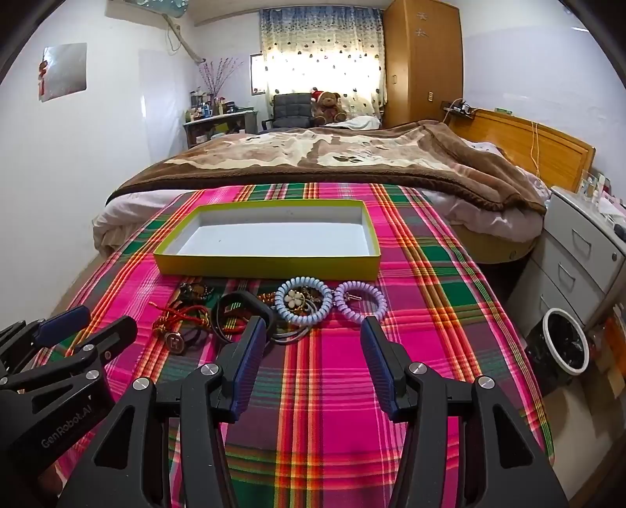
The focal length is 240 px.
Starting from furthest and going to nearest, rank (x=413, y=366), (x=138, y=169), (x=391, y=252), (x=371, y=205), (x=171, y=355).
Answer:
(x=138, y=169) > (x=371, y=205) > (x=391, y=252) > (x=171, y=355) > (x=413, y=366)

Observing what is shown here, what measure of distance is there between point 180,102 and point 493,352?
2873mm

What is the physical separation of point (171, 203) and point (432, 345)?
0.570 metres

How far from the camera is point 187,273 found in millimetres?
271

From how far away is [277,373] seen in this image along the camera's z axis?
0.579 ft

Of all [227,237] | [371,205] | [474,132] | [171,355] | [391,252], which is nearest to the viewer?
[171,355]

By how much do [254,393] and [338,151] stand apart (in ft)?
3.741

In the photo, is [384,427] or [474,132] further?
[474,132]

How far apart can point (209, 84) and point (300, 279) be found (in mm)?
2980

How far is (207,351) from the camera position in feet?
0.632

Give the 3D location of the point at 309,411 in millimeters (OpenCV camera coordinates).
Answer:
(-1, 107, 149)

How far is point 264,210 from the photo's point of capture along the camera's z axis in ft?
1.233

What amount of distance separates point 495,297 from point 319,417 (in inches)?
9.49

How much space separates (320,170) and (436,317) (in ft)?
1.757

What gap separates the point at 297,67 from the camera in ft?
6.607

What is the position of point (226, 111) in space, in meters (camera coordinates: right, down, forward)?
(-0.946, -1.694, 2.192)

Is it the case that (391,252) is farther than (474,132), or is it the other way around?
(474,132)

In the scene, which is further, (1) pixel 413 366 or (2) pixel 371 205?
(2) pixel 371 205

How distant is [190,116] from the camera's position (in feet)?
6.592

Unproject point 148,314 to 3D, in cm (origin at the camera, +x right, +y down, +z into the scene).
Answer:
(-18.4, 5.9, 22.4)

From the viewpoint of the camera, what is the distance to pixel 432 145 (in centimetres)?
126.8

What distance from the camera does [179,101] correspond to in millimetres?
1814

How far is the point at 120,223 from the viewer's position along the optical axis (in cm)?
62.4
